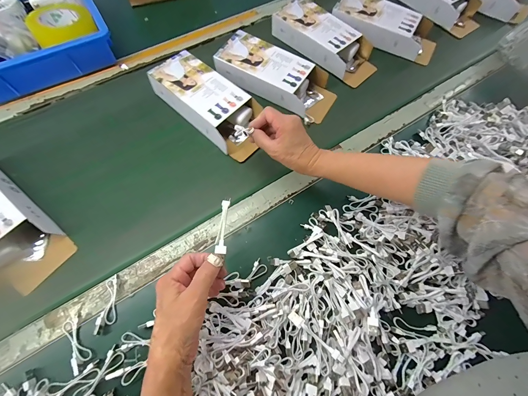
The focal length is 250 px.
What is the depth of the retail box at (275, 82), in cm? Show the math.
Edges: (223, 46), (331, 106)
True span: about 26.4 cm
Span in the image = sqrt((331 - 223)^2 + (106 - 46)^2) = 124 px
Distance from the camera = focal length * true span / span in the image = 250 * 26.4 / 124 = 53.2 cm
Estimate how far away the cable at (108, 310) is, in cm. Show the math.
Edges: (116, 273), (100, 334)
True span: about 9.1 cm
Span in the image = sqrt((116 - 100)^2 + (334 - 273)^2) = 63 px
Distance from the camera = focal length * true span / span in the image = 250 * 9.1 / 63 = 36.1 cm
